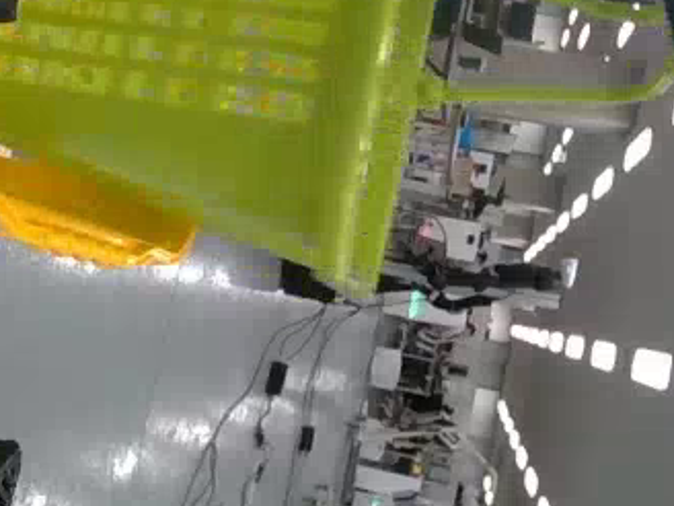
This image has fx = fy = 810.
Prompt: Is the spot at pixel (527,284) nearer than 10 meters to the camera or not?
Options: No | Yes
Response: Yes

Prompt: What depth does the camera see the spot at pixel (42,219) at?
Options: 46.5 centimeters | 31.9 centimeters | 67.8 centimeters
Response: 31.9 centimeters

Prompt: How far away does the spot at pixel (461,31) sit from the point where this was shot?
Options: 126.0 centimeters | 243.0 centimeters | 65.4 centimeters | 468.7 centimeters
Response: 468.7 centimeters

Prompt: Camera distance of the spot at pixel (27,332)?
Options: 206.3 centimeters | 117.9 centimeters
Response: 206.3 centimeters

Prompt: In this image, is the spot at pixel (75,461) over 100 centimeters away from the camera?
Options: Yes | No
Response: Yes

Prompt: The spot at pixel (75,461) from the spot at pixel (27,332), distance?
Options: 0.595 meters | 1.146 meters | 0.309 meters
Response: 0.595 meters

